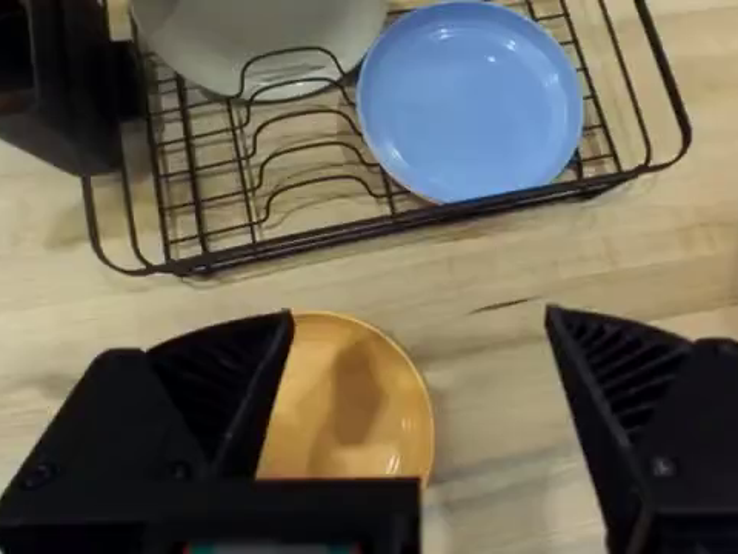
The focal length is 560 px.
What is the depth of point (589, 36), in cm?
51.4
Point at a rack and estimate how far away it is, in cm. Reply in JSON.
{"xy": [248, 183], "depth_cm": 45.6}
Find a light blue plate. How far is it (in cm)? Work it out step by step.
Position in the image: (468, 90)
Edge pixels: (360, 119), (577, 78)
Apparent size = √((577 − 360)² + (119 − 78)²) = 221 px
Actual size ≈ 17.7 cm
Distance from the camera = focal length × actual size / apparent size = 560 × 17.7 / 221 = 44.9 cm
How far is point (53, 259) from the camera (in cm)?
43.3
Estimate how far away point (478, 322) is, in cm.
44.6
